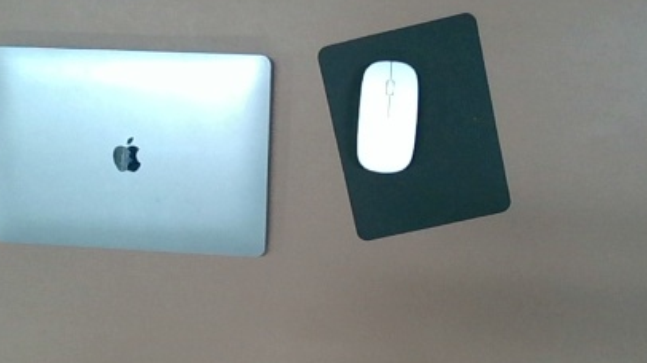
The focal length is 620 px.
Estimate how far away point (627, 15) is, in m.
0.62
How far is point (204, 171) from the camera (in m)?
0.66
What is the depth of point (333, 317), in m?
0.68
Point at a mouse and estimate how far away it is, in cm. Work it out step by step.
Position in the image: (389, 93)
Opposite edges: (384, 173), (391, 62)
Apparent span = sqrt((391 - 384)^2 + (173 - 62)^2) = 111 px
Physical span: about 11.3 cm
Depth = focal length * physical span / apparent span = 620 * 11.3 / 111 = 63.1 cm
